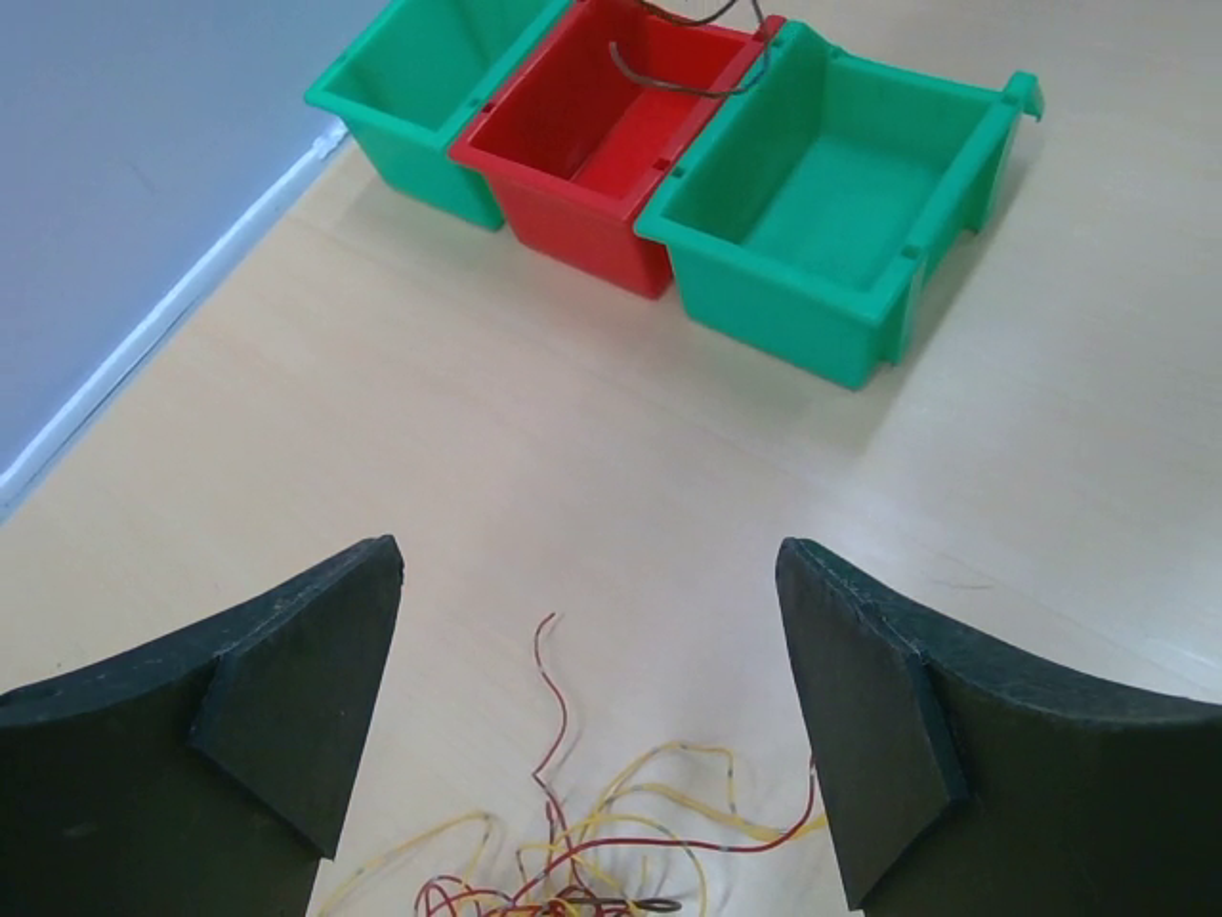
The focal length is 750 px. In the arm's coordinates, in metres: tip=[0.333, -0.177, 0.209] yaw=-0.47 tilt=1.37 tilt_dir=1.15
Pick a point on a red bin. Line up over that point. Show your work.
Red bin: at (575, 144)
Spot straight below the gripper: (723, 708)
Error right in the picture: about -0.060 m
Error up in the picture: about 0.324 m
Picture right, in the arm's axes = (cos(yaw), sin(yaw)) = (cos(-0.47), sin(-0.47)) = (0.892, -0.453)
Picture up, in the arm's axes = (-sin(yaw), cos(yaw)) = (0.453, 0.892)
Move = error right * picture right + error up * picture up = -0.060 * (0.892, -0.453) + 0.324 * (0.453, 0.892) = (0.093, 0.316) m
Target = tip + move = (0.333, -0.177) + (0.093, 0.316) = (0.426, 0.139) m
Distance to move = sqrt(0.093^2 + 0.316^2) = 0.329 m
Lined up before the move (within 0.02 m)? 0.329 >= 0.02, so no
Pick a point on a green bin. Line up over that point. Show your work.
Green bin: at (808, 218)
Spot straight below the gripper: (723, 708)
Error right in the picture: about 0.067 m
Error up in the picture: about 0.253 m
Picture right, in the arm's axes = (cos(yaw), sin(yaw)) = (cos(-0.47), sin(-0.47)) = (0.892, -0.453)
Picture up, in the arm's axes = (-sin(yaw), cos(yaw)) = (0.453, 0.892)
Move = error right * picture right + error up * picture up = 0.067 * (0.892, -0.453) + 0.253 * (0.453, 0.892) = (0.174, 0.195) m
Target = tip + move = (0.333, -0.177) + (0.174, 0.195) = (0.507, 0.018) m
Distance to move = sqrt(0.174^2 + 0.195^2) = 0.261 m
Lined up before the move (within 0.02 m)? 0.261 >= 0.02, so no
